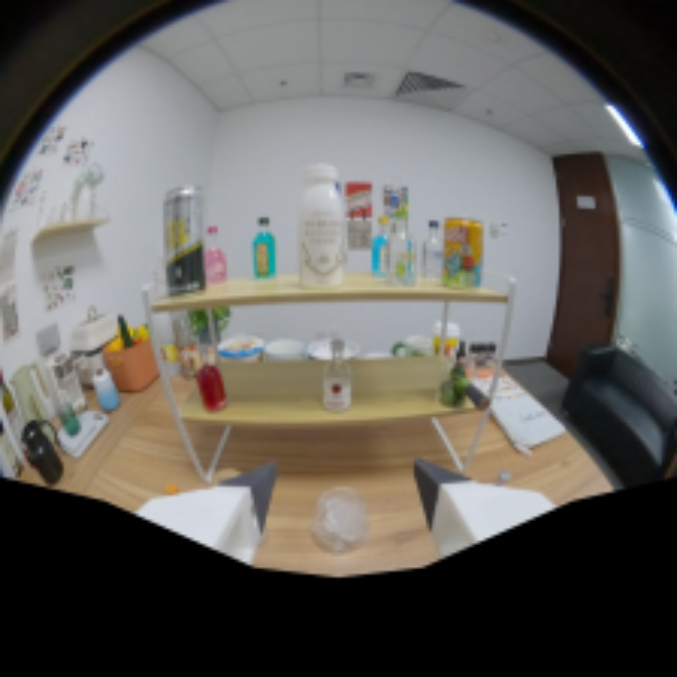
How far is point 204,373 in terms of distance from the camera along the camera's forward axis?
0.333m

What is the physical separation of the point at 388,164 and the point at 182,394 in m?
2.103

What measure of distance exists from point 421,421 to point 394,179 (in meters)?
1.940

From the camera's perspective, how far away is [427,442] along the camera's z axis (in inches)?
19.86

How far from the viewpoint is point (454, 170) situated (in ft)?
5.822

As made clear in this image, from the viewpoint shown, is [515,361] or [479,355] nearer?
[479,355]

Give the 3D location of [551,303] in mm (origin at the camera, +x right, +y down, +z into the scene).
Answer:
(2414, -416, 2235)

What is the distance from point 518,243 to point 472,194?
26.64 inches

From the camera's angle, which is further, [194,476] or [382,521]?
[194,476]

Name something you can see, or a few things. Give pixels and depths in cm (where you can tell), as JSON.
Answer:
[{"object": "wooden worktop", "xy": [394, 476], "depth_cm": 42.6}, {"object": "brown door", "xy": [584, 258]}, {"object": "red label", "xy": [336, 388], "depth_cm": 34.4}, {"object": "clear glass cup", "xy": [340, 521]}, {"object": "green bottle", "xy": [457, 379], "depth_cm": 35.2}, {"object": "pink bottle", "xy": [216, 255], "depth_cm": 38.1}]

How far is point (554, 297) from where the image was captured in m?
2.211

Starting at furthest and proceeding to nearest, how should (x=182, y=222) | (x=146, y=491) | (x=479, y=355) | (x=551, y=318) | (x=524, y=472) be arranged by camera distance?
1. (x=551, y=318)
2. (x=479, y=355)
3. (x=524, y=472)
4. (x=146, y=491)
5. (x=182, y=222)

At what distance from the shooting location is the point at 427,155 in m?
1.730

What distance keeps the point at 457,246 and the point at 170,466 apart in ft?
2.056

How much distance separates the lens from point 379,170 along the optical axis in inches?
70.01

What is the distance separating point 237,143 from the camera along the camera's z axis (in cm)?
162.0

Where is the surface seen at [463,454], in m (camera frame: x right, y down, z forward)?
(0.254, 0.233, 0.458)

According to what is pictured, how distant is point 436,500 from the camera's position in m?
0.092
